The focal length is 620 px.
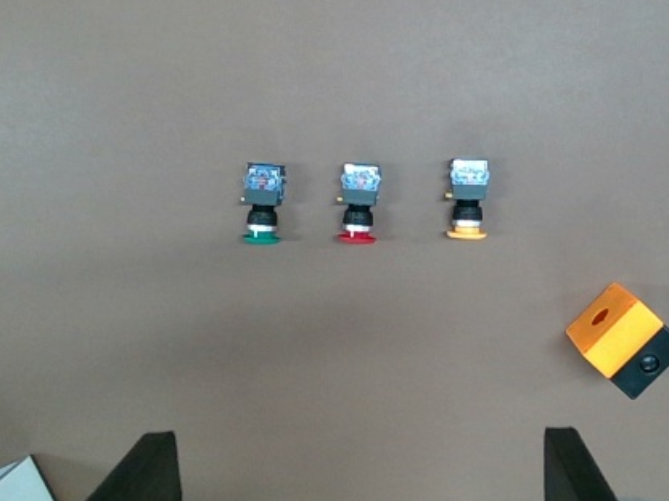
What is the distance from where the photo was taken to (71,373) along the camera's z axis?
70.0cm

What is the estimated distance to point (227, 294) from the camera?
26.04 inches

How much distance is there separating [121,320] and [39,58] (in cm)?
27.6

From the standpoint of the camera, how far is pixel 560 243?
606mm

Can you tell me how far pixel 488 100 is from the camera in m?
0.587

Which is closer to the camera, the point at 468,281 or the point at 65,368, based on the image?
the point at 468,281

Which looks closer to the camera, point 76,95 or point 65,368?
point 76,95

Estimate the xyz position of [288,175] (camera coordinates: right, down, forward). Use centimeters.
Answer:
(-4.4, -7.5, 62.8)

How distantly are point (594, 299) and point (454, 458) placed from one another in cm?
22.6

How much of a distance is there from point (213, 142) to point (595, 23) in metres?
0.391

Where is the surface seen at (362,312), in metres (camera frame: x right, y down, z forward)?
(0.030, 0.063, 0.647)

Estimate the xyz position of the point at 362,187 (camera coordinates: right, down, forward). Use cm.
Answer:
(2.8, -6.1, 59.1)

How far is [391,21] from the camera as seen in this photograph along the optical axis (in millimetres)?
584

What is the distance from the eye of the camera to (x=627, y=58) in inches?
22.10

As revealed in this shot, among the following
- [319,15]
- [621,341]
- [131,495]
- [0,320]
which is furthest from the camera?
[0,320]

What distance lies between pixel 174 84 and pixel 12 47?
6.51 inches

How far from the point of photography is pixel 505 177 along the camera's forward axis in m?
0.600

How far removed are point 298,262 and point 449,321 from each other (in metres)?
0.166

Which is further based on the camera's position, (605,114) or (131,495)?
(605,114)

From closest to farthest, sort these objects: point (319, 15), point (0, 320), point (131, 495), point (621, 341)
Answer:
1. point (131, 495)
2. point (621, 341)
3. point (319, 15)
4. point (0, 320)

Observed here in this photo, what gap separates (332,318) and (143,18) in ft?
1.152

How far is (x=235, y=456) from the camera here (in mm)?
697

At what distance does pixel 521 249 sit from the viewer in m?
0.612
